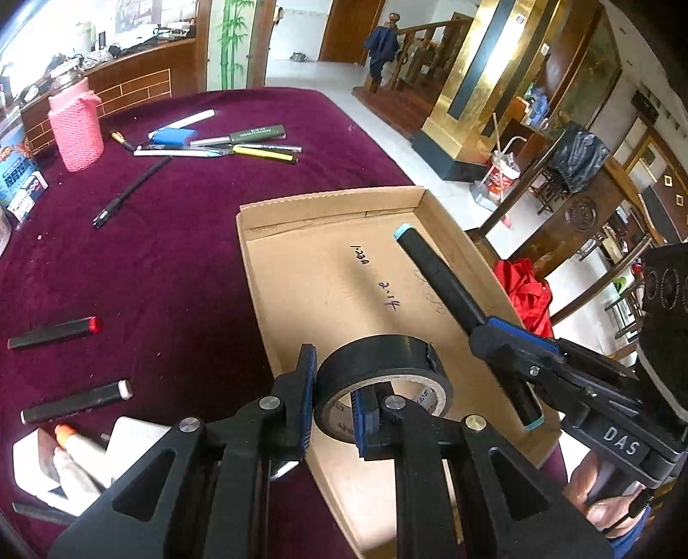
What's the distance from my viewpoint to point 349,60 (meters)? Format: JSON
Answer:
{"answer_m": 3.493}
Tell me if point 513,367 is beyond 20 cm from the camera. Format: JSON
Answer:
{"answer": false}
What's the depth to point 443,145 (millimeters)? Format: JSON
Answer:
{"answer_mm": 1753}
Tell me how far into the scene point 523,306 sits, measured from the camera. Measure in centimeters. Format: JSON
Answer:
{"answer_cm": 55.3}
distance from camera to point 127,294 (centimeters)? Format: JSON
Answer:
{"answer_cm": 18.5}
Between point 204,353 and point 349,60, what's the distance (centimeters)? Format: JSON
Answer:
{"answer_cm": 522.9}
